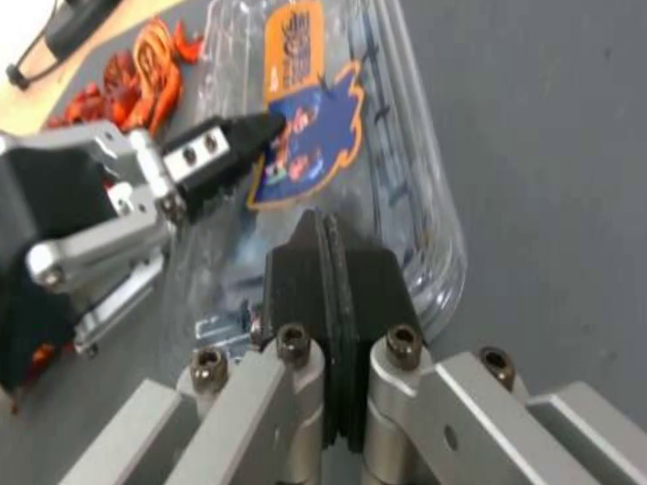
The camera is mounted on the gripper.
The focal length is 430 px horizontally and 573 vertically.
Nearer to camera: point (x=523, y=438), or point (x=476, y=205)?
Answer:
point (x=523, y=438)
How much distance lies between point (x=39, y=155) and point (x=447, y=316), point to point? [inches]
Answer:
about 5.5 inches
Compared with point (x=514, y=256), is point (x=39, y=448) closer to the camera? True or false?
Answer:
false
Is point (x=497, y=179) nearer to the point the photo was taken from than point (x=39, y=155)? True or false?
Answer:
false
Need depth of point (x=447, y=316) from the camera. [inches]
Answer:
about 6.0 inches
